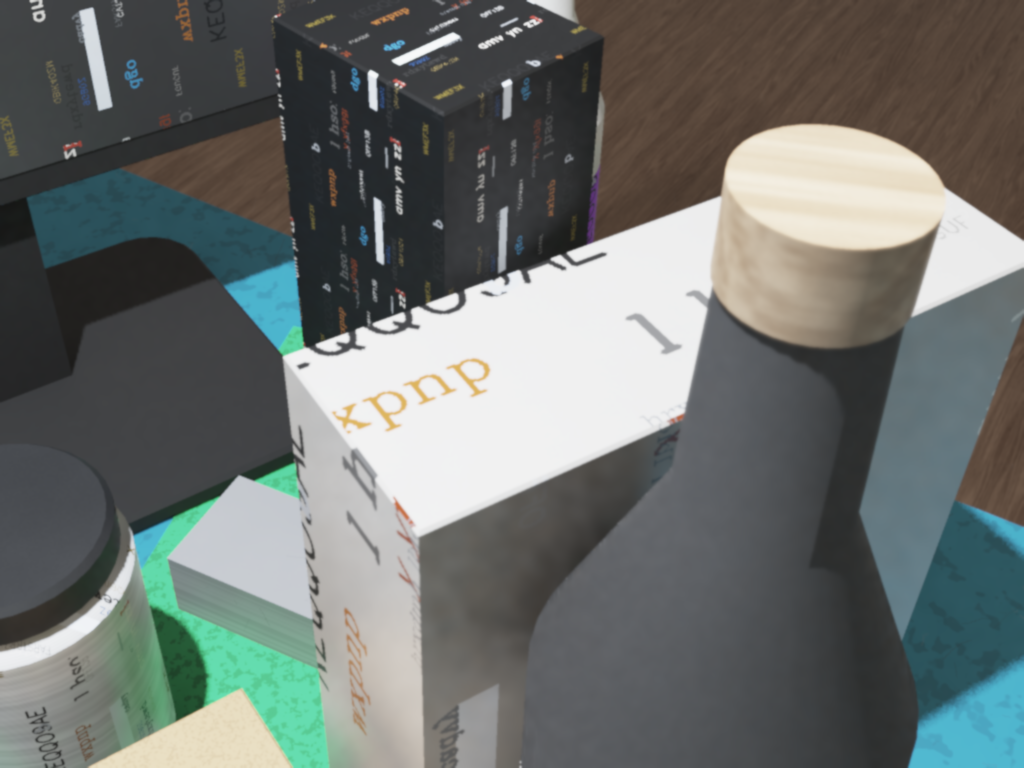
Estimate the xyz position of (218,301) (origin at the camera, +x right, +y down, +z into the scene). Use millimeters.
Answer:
(-135, -38, 618)

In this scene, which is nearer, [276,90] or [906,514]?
[906,514]

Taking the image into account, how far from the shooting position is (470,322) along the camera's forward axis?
0.986ft

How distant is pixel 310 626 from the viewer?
467 millimetres

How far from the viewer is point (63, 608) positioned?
36.9 centimetres

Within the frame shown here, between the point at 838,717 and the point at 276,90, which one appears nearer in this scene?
the point at 838,717

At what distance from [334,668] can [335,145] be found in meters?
0.160

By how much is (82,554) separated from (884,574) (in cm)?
22.8

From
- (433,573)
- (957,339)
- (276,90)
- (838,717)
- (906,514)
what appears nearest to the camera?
(838,717)

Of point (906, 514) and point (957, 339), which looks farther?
point (906, 514)

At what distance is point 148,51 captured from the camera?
0.500 meters

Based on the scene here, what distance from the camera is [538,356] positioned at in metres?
0.293

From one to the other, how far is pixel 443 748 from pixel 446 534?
0.074 metres

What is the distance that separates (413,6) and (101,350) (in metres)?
0.255

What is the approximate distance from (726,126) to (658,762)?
2.261m

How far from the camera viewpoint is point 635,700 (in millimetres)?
233

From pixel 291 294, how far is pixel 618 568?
0.428m

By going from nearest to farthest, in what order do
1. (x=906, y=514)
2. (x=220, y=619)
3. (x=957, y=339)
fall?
(x=957, y=339)
(x=906, y=514)
(x=220, y=619)

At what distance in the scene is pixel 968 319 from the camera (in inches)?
12.76

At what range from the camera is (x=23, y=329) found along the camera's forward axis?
55.0cm

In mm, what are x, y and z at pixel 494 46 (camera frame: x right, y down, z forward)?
(-5, -99, 394)

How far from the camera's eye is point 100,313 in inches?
23.99

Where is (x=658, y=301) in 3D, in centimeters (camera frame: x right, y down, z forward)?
(3.4, -1.9, 30.8)
